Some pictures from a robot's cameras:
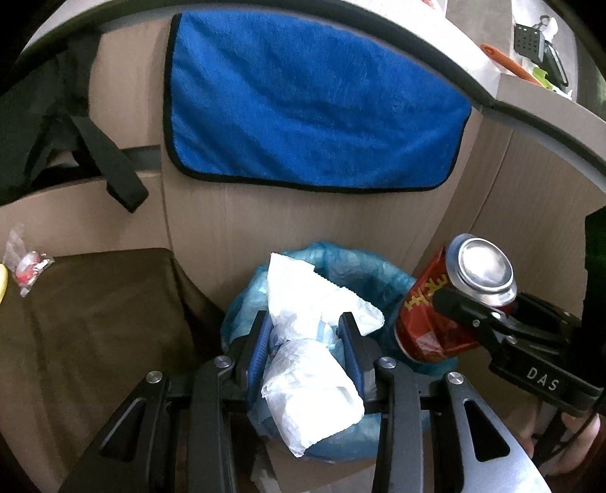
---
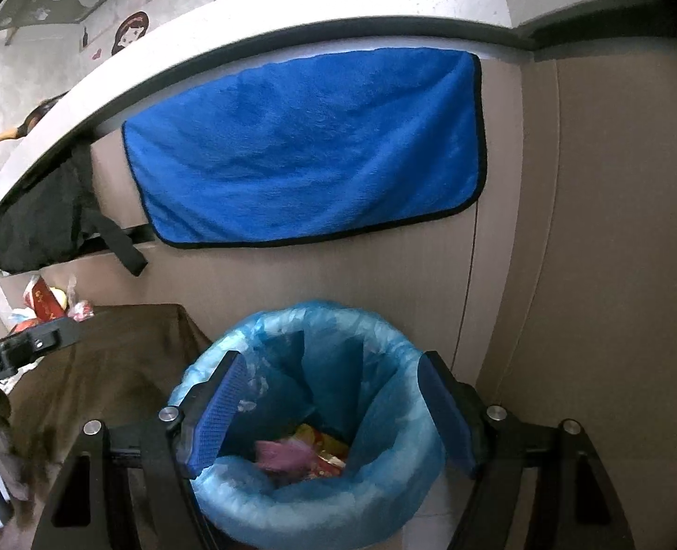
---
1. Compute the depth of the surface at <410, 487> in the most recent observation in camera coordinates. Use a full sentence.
The distance between the camera and the surface at <410, 487> in the most recent observation comes out to 143 mm.
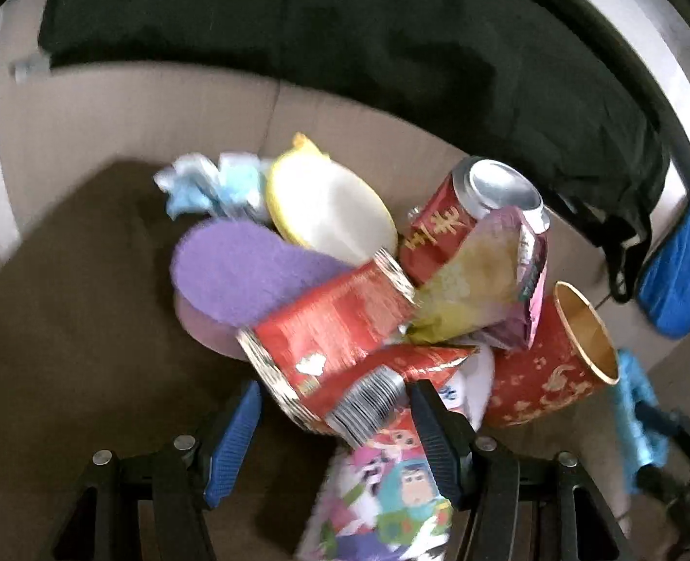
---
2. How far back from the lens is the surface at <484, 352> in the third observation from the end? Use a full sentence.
The depth of the surface at <484, 352> in the third observation from the end is 260 mm.
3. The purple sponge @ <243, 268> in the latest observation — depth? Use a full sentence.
Seen from the camera, the purple sponge @ <243, 268> in the latest observation lies at a depth of 133 mm.
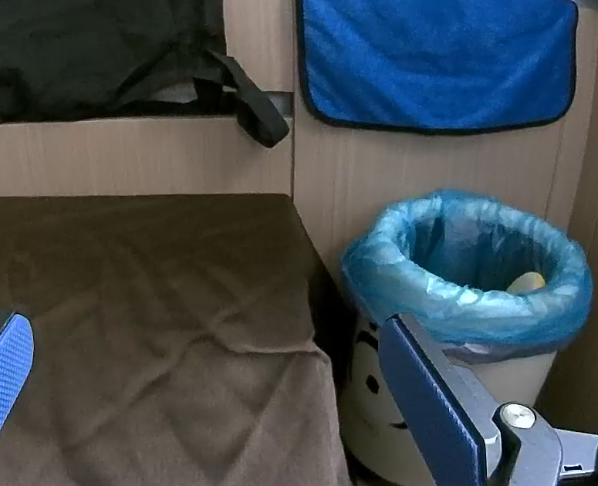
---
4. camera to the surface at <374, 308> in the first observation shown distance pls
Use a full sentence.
The distance between the camera and the surface at <374, 308> in the first observation shown comes out to 156 mm.
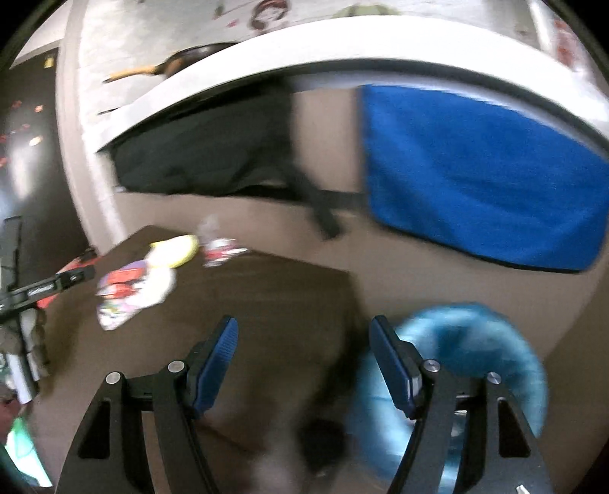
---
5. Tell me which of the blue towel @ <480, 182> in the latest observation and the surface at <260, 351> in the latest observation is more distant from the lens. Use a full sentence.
From the camera's viewpoint, the farther of the blue towel @ <480, 182> in the latest observation and the surface at <260, 351> in the latest observation is the surface at <260, 351> in the latest observation.
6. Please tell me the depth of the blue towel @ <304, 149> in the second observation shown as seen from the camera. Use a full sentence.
Seen from the camera, the blue towel @ <304, 149> in the second observation shown lies at a depth of 227 mm.
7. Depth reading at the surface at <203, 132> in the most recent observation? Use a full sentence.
Relative to the camera, the surface at <203, 132> in the most recent observation sits at a depth of 309 mm.
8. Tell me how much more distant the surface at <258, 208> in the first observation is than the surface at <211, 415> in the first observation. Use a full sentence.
The surface at <258, 208> in the first observation sits deeper in the scene than the surface at <211, 415> in the first observation, by 190 mm.
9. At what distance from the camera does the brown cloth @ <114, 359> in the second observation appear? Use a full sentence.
The brown cloth @ <114, 359> in the second observation has a depth from the camera of 261 mm.
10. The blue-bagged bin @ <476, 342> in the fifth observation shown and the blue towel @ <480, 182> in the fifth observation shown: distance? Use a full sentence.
The segment joining the blue-bagged bin @ <476, 342> in the fifth observation shown and the blue towel @ <480, 182> in the fifth observation shown has a length of 199 mm.
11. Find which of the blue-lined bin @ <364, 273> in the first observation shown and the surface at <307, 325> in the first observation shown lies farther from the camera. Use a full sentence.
Out of the blue-lined bin @ <364, 273> in the first observation shown and the surface at <307, 325> in the first observation shown, the one further from the camera is the blue-lined bin @ <364, 273> in the first observation shown.
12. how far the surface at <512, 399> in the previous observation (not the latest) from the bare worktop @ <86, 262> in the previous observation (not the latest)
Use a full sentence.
distance from the surface at <512, 399> in the previous observation (not the latest) to the bare worktop @ <86, 262> in the previous observation (not the latest) is roughly 427 mm
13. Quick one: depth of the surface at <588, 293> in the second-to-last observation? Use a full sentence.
Measured from the camera, the surface at <588, 293> in the second-to-last observation is 386 mm away.
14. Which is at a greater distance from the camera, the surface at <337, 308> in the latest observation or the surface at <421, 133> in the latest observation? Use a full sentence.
Depth comparison of the surface at <337, 308> in the latest observation and the surface at <421, 133> in the latest observation: the farther is the surface at <337, 308> in the latest observation.
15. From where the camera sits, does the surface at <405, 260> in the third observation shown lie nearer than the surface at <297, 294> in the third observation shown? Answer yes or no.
no
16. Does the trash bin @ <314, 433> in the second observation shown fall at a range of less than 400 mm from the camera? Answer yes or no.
yes
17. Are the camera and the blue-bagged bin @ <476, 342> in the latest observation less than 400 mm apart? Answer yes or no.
yes
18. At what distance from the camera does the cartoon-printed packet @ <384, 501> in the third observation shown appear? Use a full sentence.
The cartoon-printed packet @ <384, 501> in the third observation shown lies at roughly 85 mm from the camera.
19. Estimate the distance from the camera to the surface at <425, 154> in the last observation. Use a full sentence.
From the lens, the surface at <425, 154> in the last observation is about 193 mm away.
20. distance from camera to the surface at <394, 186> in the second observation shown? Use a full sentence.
The camera sees the surface at <394, 186> in the second observation shown at a depth of 238 mm.
